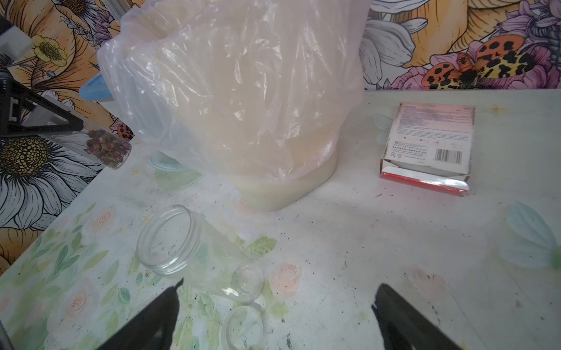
> how far in front of the tool tip is the empty jar near [188, 251], along the approach
In mm, please.
Roughly 53 mm.
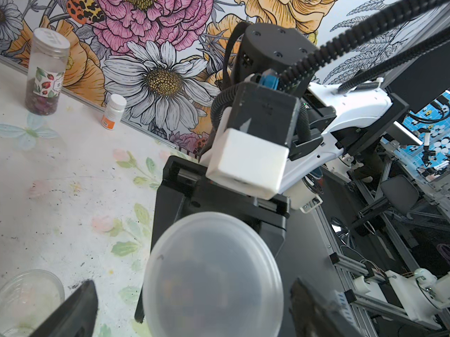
> how far in front of the tool tip is the empty jar near [26, 307], along the approach
In mm, please.
Roughly 62 mm.
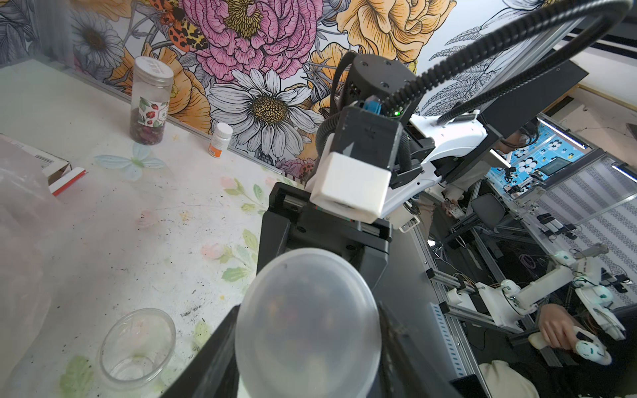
> how far in front of the tool tip is the empty lidless jar near [138, 347], along the approach
In mm, please.
Roughly 50 mm.
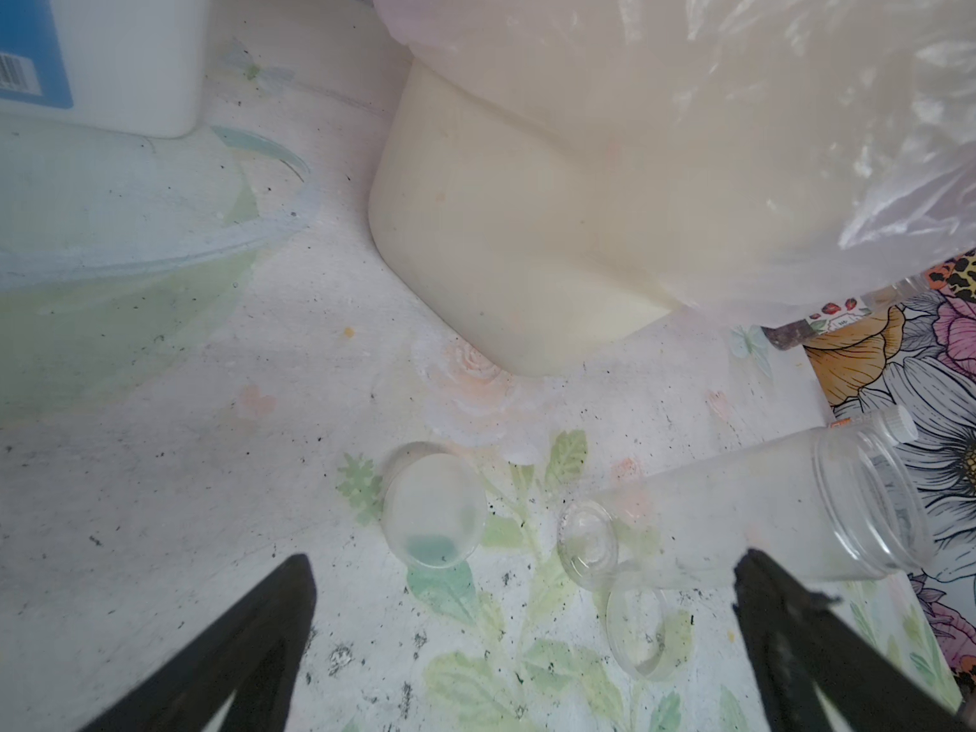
> how far in front of the tool tip is the empty jar near [760, 503], along the approach
In mm, please.
Roughly 69 mm.
